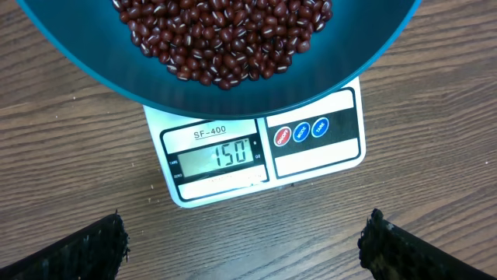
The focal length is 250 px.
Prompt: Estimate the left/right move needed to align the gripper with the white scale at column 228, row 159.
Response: Left: 0.015m.

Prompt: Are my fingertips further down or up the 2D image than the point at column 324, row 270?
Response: Up.

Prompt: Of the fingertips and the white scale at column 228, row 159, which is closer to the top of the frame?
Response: The white scale at column 228, row 159.

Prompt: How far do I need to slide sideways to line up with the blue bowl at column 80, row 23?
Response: Left: 0.073m.

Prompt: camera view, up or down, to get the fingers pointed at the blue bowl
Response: Up.

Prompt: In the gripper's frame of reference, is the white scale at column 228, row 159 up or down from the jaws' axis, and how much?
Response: Down: 0.021m.

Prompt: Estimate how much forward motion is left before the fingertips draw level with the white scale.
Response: Approximately 0.089m.

